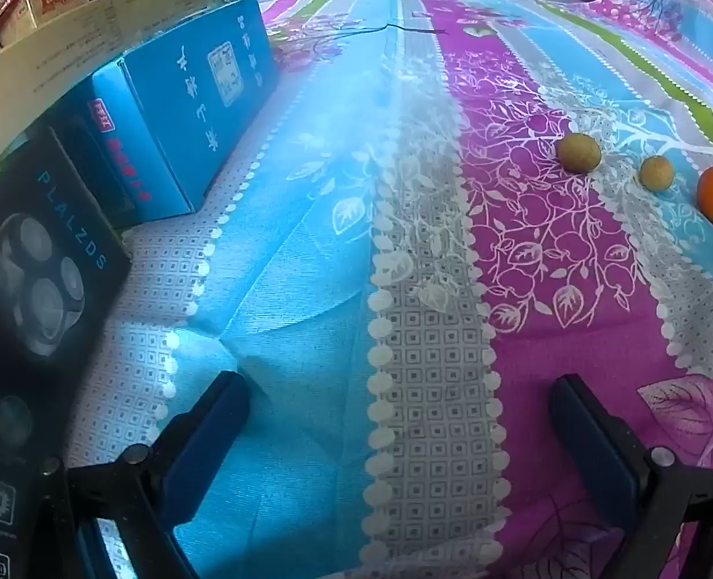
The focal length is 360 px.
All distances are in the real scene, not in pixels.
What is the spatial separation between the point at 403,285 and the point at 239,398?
0.07 m

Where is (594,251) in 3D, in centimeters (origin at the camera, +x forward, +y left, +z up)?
(12.3, -9.8, 1.6)

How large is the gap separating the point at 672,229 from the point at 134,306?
252 millimetres

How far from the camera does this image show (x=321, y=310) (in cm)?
11.6

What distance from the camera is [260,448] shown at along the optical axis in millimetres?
93

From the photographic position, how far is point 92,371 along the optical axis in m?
0.11

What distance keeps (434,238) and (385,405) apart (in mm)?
67

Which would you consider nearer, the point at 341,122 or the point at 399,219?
the point at 399,219

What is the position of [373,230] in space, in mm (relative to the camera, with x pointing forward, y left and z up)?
(135, -6, 23)

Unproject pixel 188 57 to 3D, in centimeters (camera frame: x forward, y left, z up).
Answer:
(13.3, 8.5, 11.1)

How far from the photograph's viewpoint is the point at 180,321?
4.61 inches

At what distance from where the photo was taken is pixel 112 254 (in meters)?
0.12

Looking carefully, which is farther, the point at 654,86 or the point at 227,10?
the point at 654,86

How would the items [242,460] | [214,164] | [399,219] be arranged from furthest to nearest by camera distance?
[214,164] → [399,219] → [242,460]

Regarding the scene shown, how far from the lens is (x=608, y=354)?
0.318 feet

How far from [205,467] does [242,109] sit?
200mm

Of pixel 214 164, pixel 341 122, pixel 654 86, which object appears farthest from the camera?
pixel 654 86

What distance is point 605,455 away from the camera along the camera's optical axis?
6.0cm

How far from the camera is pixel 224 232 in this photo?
0.469 feet

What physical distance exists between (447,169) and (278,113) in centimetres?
12.4

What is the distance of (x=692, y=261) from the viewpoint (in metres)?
0.11

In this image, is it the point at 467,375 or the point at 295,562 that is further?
the point at 467,375

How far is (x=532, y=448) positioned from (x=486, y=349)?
35 millimetres
